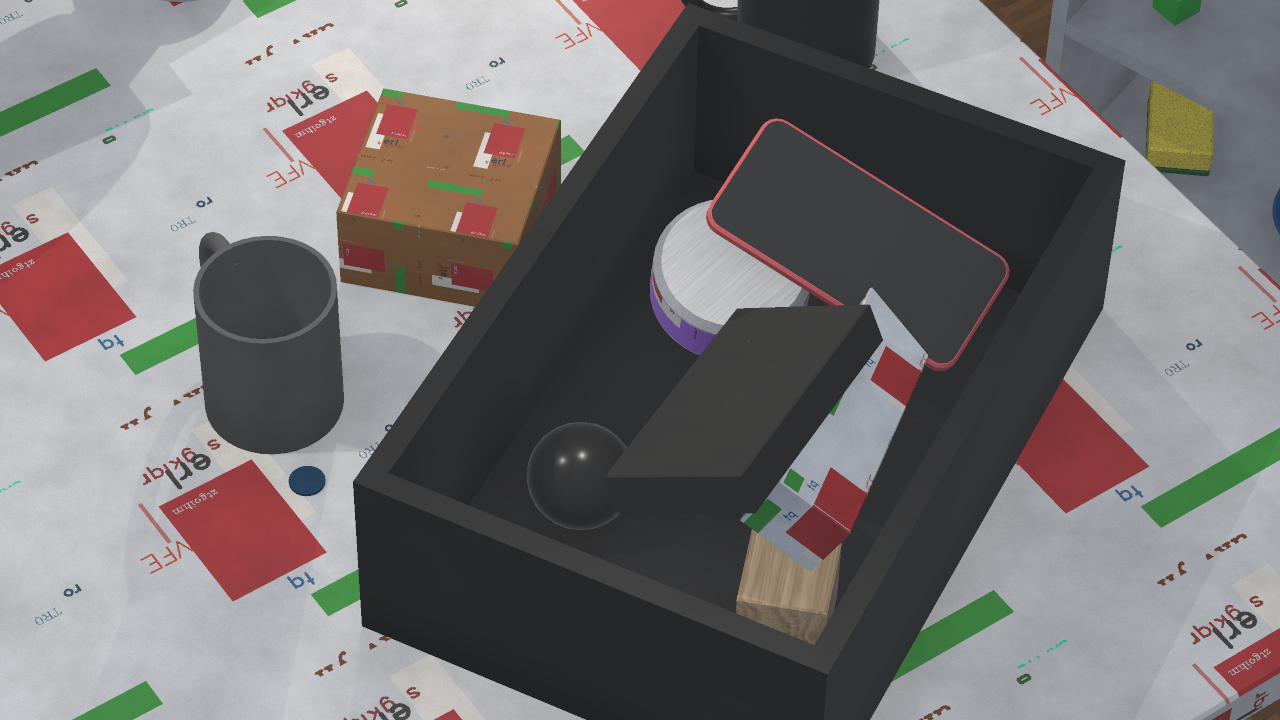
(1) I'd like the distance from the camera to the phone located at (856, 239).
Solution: Somewhere near 2.16 meters.
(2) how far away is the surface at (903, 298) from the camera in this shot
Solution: Depth: 2.16 meters.
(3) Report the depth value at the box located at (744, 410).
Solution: I'd estimate 2.05 meters.
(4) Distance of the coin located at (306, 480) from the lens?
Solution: About 2.19 meters from the camera.
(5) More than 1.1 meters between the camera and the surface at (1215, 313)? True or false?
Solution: true
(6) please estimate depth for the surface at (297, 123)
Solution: About 2.36 meters from the camera.
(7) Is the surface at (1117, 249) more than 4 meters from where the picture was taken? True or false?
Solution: false
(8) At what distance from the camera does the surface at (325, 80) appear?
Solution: 2.39 meters or so.
